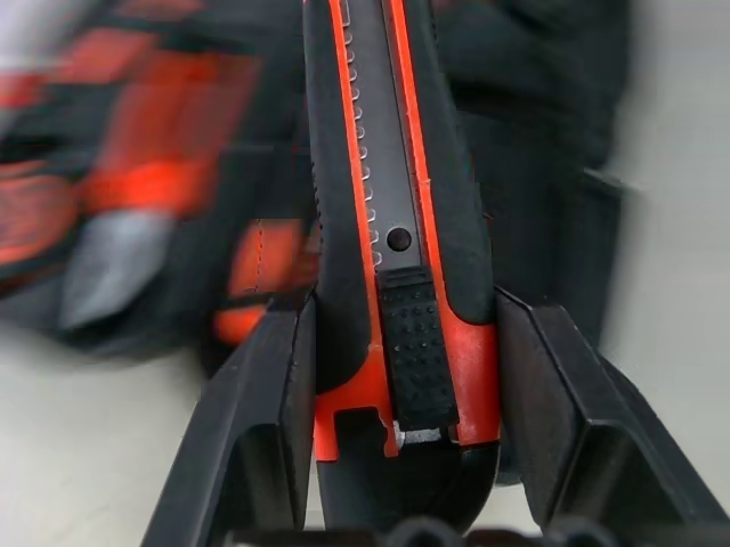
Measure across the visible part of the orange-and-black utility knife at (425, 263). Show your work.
Actual span ≈ 3.7 cm
Endpoints: (320, 266), (490, 262)
Apparent span = √((490 - 320)² + (266 - 262)²) = 170 px
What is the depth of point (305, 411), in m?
0.079
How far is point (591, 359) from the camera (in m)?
0.069
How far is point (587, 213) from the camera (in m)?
0.141
